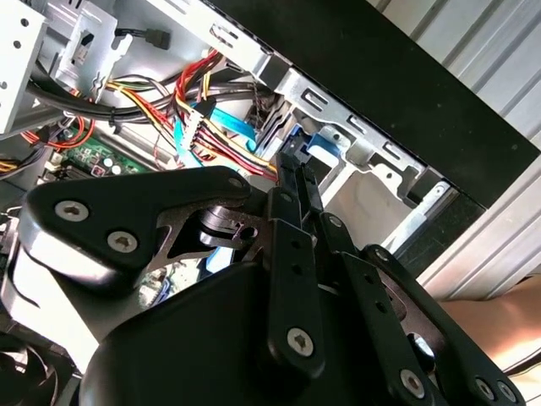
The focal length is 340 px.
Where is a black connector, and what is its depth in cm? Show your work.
Location: (156, 37)
Edges: (145, 35), (170, 42)
Span in the image = sqrt((170 - 145)**2 + (42 - 35)**2) = 26 px
Physical span ~ 2.1 cm
Distance = focal length * physical span / span in the image = 340 * 2.1 / 26 = 27.5 cm
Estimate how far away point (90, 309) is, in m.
0.065
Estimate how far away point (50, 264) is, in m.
0.066
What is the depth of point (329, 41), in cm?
13.5
